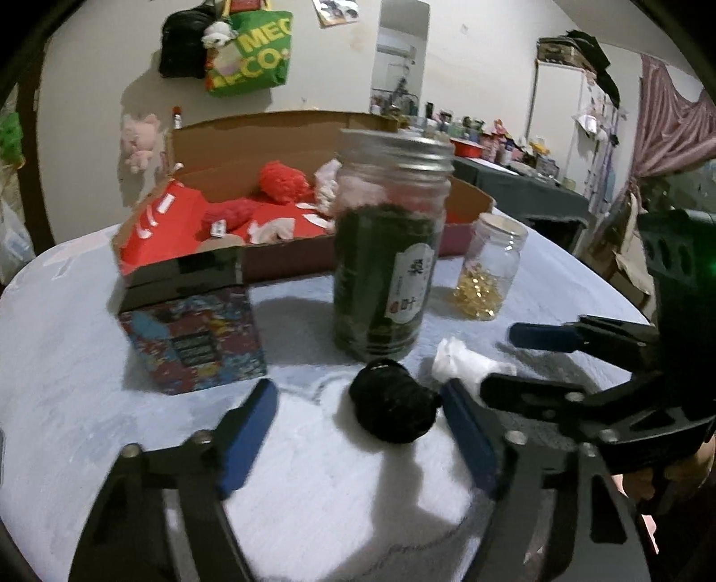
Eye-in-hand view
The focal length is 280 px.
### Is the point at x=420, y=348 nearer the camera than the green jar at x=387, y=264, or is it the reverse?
Should be the green jar at x=387, y=264.

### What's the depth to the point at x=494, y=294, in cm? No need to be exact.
Estimated at 19 centimeters.

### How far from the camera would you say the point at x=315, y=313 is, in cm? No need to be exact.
It's 19 centimeters away.

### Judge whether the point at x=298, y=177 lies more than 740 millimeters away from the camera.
no

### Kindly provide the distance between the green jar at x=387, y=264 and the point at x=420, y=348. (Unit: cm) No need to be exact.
Around 8 centimeters, point to point.

